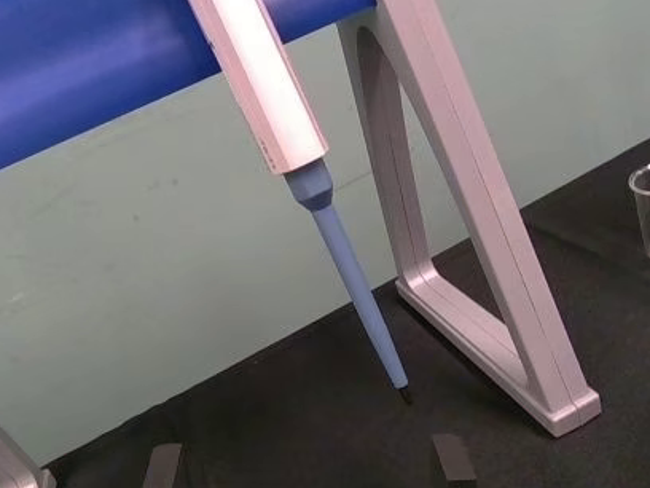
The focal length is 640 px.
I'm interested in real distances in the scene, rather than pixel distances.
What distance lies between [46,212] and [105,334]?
0.480 ft

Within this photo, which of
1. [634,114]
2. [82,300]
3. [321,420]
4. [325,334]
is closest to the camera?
[321,420]

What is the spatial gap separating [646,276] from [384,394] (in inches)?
5.95

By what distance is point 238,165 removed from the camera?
0.661m

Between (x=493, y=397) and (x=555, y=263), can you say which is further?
(x=555, y=263)

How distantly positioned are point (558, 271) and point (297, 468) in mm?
183

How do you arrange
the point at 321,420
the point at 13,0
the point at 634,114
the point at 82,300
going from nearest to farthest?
the point at 13,0 → the point at 321,420 → the point at 82,300 → the point at 634,114

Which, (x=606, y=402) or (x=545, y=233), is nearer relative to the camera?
(x=606, y=402)

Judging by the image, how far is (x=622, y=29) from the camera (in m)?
0.787

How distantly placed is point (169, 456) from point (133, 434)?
24.9 cm

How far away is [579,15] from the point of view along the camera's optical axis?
755mm

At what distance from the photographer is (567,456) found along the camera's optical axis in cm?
26.6

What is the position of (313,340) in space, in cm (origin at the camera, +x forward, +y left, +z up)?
(41.2, 0.8, -6.2)

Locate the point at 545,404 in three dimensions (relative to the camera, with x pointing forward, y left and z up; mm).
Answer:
(274, -92, -67)

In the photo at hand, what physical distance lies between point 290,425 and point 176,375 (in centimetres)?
39.0

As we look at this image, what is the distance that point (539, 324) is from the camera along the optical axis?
0.262m

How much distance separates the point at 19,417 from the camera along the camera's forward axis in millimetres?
664

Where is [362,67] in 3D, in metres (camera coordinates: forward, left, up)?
(0.305, -0.018, 0.085)

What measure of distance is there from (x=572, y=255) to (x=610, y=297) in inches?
1.80

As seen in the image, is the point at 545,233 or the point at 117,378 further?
the point at 117,378

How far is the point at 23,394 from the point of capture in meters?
0.658

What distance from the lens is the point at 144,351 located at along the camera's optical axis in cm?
68.8

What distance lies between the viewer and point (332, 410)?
34.7 centimetres
